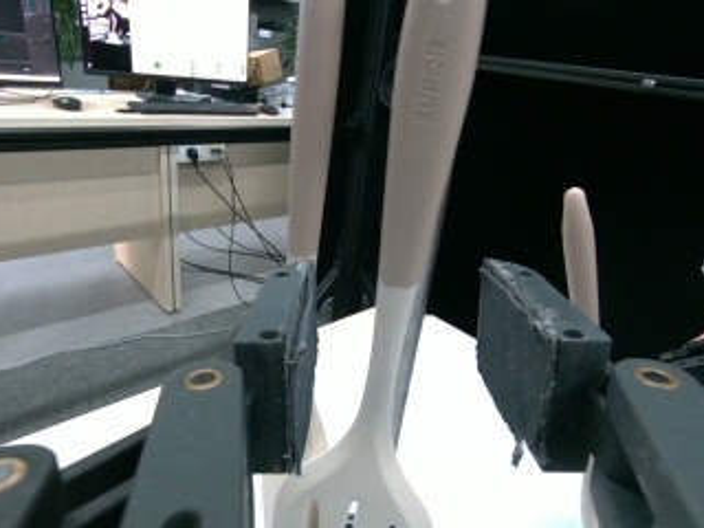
(1) How far does pixel (515, 476) lie from the point of view of this shot? Report lengths in cm.
Solution: 46.0 cm
(2) What depth would a depth sensor at the camera report for pixel (337, 454)? Report lengths in cm.
Solution: 22.5 cm
(3) Let me know the depth of pixel (663, 284). Report lengths in cm.
Solution: 109.8 cm
(4) How far does the camera sit from pixel (199, 108)? Report lengths in cm.
Solution: 171.0 cm
(5) Estimate, in the real 3D scene, the distance from pixel (337, 454) to pixel (199, 108). Report lengths in cm.
Solution: 170.6 cm
(6) In terms of depth, which comes first from the camera: pixel (645, 144) or pixel (141, 344)?
Solution: pixel (645, 144)
(7) How far away from the viewer does pixel (326, 126) sit? Report lengths in cm.
Solution: 18.8 cm
(8) Let me check the distance from pixel (515, 476) to pixel (326, 126). Report lengths in cm.
Solution: 41.3 cm
